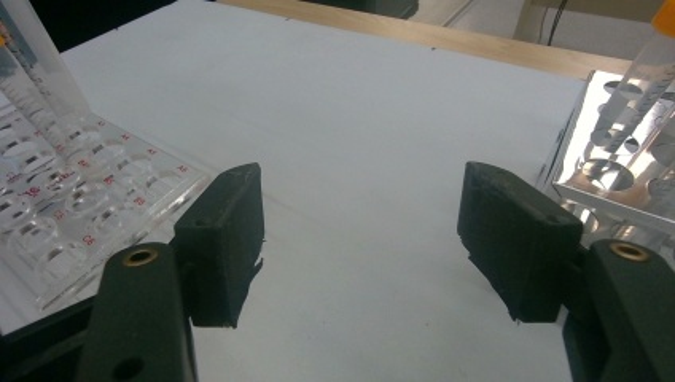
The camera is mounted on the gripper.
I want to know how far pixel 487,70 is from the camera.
33.7 centimeters
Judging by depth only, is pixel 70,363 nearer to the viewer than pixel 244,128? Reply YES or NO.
YES
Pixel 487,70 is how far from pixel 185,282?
35.0 centimeters
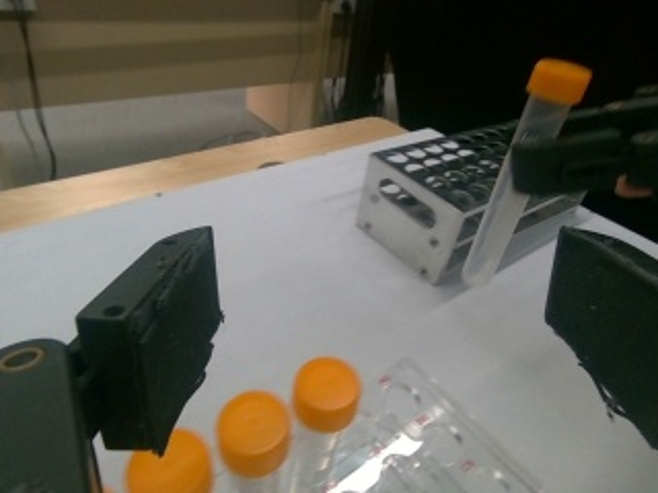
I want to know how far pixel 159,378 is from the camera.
7.0 centimeters
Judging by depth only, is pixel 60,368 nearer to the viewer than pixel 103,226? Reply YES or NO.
YES
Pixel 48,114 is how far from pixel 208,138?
74.6 centimeters
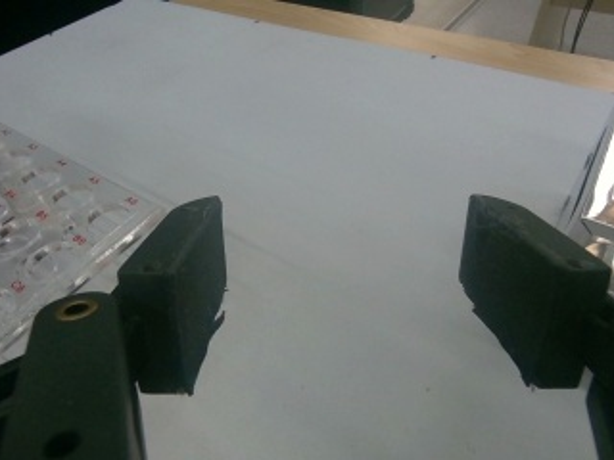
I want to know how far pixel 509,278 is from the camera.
7.7 centimeters
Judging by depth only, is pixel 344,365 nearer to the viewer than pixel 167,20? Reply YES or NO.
YES
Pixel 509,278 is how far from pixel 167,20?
50.4 centimeters
